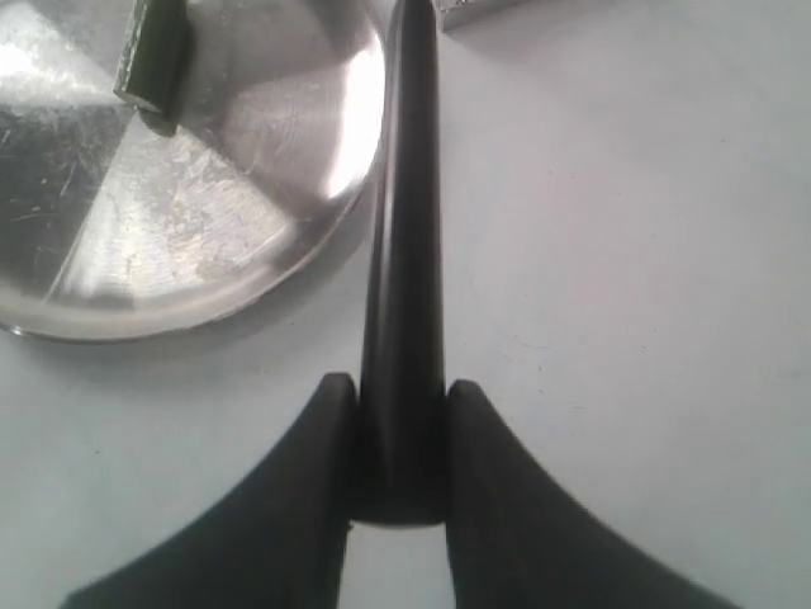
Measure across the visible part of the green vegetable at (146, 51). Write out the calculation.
True size ≈ 3.0 cm
Edges: (125, 46), (180, 59)
Size in pixels = √((180 - 125)² + (59 - 46)²) = 57 px
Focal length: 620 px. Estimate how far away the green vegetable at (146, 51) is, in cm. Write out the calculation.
Depth = focal length · true size / size in pixels = 620 · 3.0 / 57 = 32.6 cm
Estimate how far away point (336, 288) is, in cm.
31.0
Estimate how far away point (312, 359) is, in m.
0.299
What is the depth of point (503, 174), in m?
0.328
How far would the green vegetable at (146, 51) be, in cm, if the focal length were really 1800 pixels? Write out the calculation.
Depth = focal length · true size / size in pixels = 1800 · 3.0 / 57 = 94.7 cm
